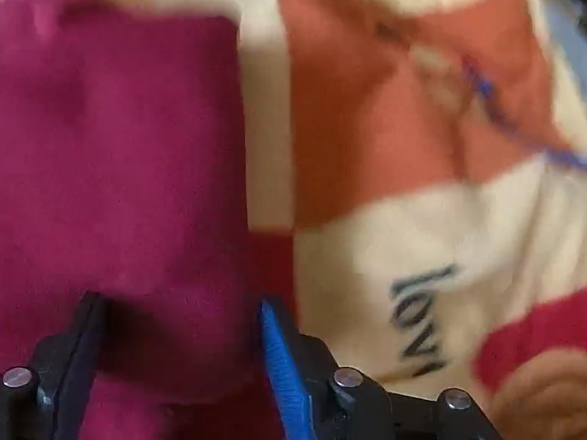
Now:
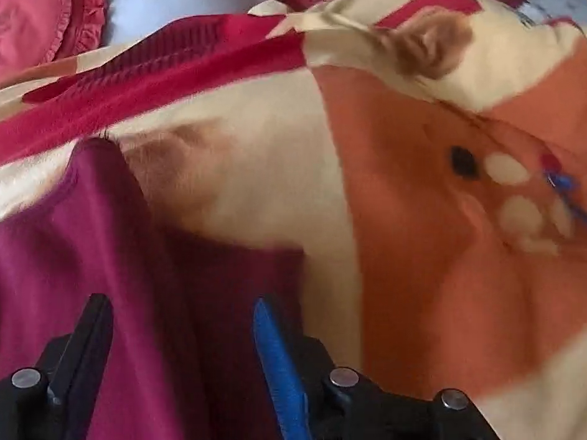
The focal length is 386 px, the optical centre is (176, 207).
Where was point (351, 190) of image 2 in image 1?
[285, 8]
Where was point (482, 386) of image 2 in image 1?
[419, 180]
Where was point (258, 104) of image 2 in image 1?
out of view
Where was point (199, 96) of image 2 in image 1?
out of view
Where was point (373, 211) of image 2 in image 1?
[305, 25]
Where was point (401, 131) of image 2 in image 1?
out of view
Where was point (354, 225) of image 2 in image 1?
[287, 31]
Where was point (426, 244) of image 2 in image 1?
[354, 61]
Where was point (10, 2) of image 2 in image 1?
out of view
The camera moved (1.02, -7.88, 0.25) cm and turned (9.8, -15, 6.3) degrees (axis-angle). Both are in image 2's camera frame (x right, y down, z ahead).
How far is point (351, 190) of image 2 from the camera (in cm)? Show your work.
Match in image 1: (285, 8)
Lens distortion: too large to triangulate
Estimated depth ≈ 18.1 cm
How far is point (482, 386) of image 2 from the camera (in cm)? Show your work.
Match in image 1: (419, 180)
Lens distortion: too large to triangulate
Estimated depth ≈ 11.0 cm
